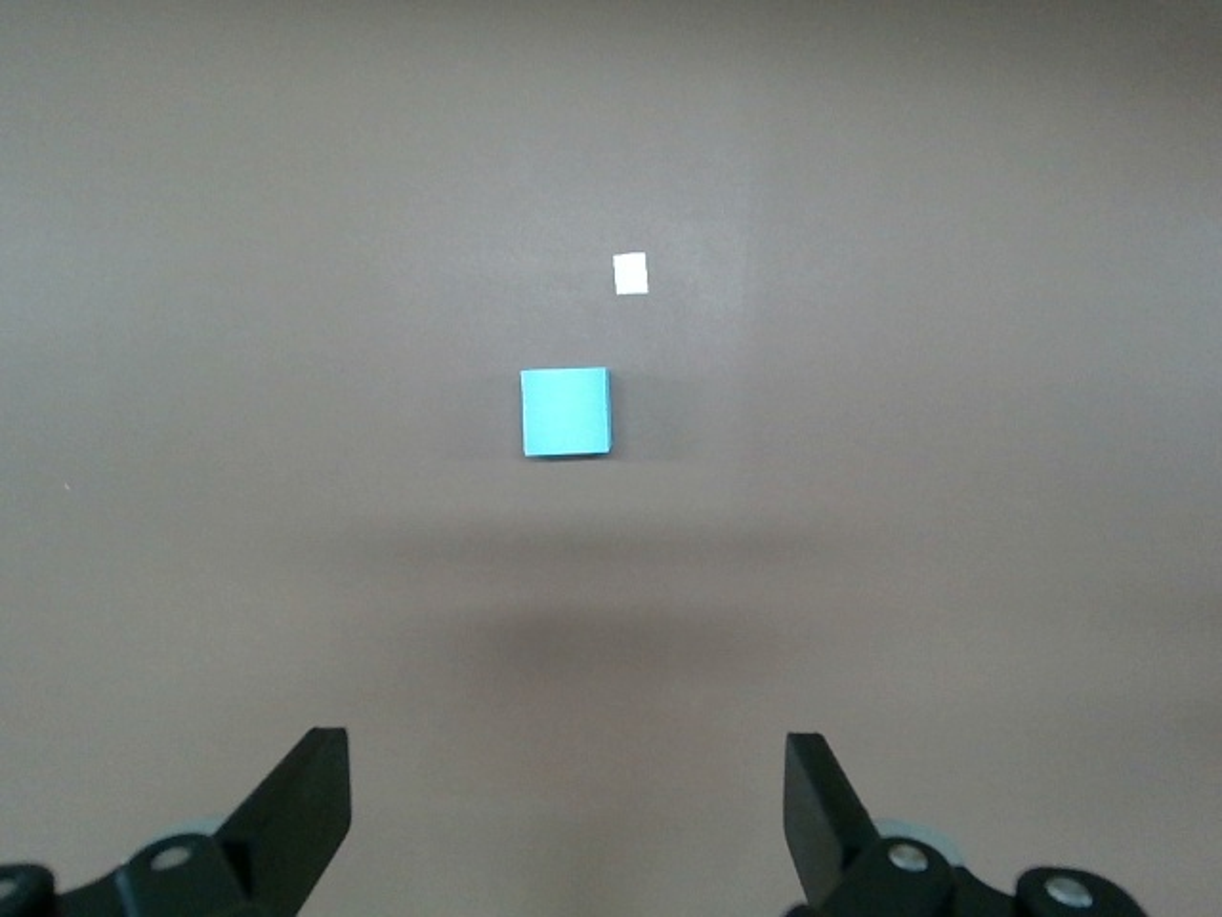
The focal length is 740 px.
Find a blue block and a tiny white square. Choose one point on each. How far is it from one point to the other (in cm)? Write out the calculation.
Blue block: at (566, 402), depth ≈ 52.7 cm
Tiny white square: at (631, 266), depth ≈ 56.7 cm
Gap across the image ≈ 11.7 cm
Depth gap = 56.7 - 52.7 = 4.0 cm
Distance = sqrt(gap across the image^2 + depth gap^2) = sqrt(11.7^2 + 4.0^2) = 12.4 cm
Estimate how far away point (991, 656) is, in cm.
60.4
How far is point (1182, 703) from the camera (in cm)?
60.8
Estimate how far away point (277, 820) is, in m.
0.12
